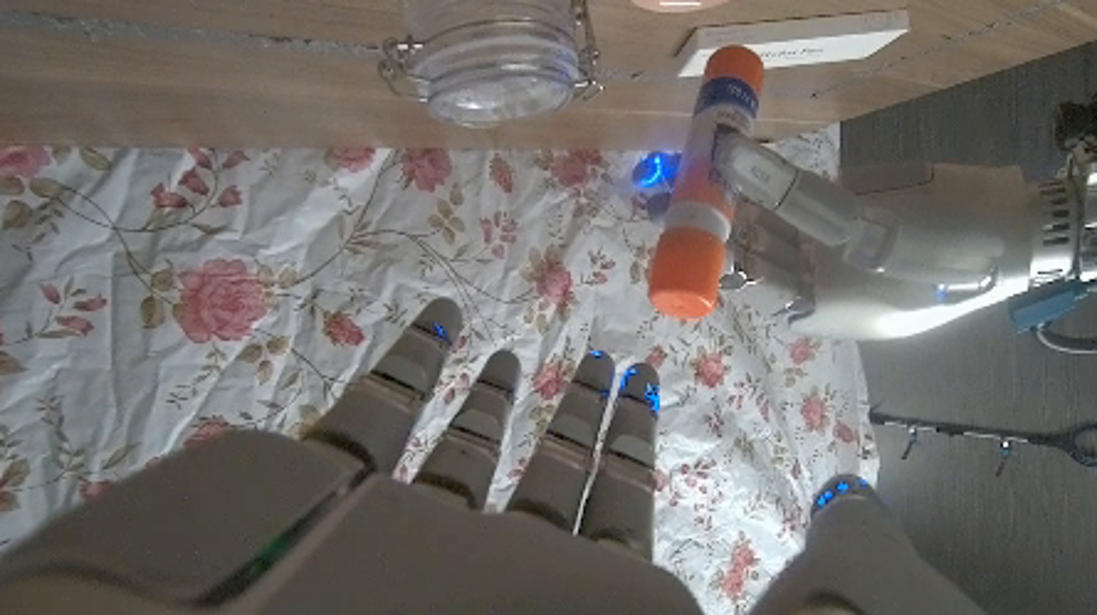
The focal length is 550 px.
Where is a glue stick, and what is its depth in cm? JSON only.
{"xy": [697, 221], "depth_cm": 21.2}
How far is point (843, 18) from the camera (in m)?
0.453
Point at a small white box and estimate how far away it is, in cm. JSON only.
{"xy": [819, 40], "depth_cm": 45.8}
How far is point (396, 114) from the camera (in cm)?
53.8
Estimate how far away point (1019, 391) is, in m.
1.735
